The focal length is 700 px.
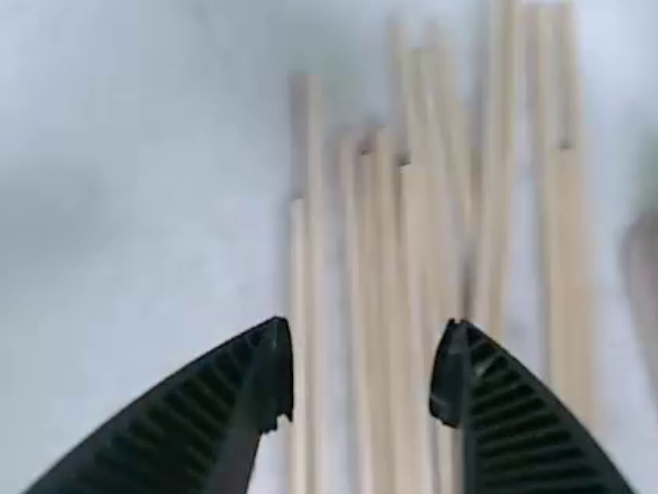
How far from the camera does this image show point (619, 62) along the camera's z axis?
0.259 meters

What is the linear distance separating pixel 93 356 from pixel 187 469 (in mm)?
122

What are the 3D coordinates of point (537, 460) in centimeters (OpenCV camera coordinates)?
(2.8, 2.8, 9.4)

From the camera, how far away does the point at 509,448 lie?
0.096m

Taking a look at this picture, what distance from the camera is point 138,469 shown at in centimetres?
9.3

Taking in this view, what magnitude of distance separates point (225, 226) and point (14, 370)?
0.239 feet

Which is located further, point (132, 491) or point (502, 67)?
point (502, 67)

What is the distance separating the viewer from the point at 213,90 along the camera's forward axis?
0.728 feet

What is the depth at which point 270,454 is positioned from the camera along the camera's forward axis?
0.217 m

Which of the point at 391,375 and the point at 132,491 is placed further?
the point at 391,375

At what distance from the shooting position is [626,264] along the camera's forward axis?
9.87 inches

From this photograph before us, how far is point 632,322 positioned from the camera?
0.819ft

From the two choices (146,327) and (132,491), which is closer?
(132,491)

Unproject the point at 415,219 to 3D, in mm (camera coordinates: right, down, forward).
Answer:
(29, -9, 233)

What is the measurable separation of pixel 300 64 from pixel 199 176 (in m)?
0.051

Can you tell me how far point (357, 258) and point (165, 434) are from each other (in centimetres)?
13.4

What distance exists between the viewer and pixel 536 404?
105 millimetres

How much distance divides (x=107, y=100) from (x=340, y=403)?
11.9cm

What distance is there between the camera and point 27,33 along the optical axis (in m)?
0.211

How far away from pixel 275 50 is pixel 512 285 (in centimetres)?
11.2

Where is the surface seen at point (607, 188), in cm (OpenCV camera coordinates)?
(10.0, -2.1, 25.0)
